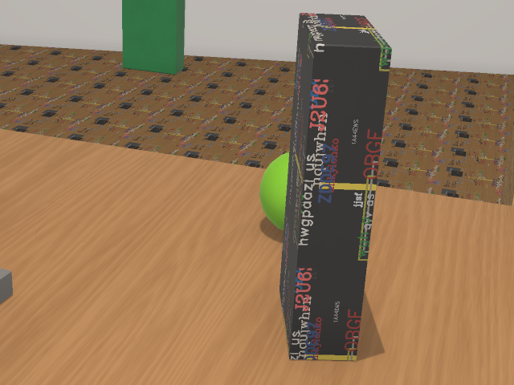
Find the distance between point (472, 11) and the camera. (in m) Digits only.
3.64

Depth to the box at (332, 182), please. (in m) Digits only.
0.44

Which is at a greater distance from the camera, point (477, 67) or point (382, 197)?
point (477, 67)

Let me know the depth of point (278, 164). (in m) Digits only.
0.61

How far is point (406, 138) away from the box at (332, 182), in m? Digits only.
2.45

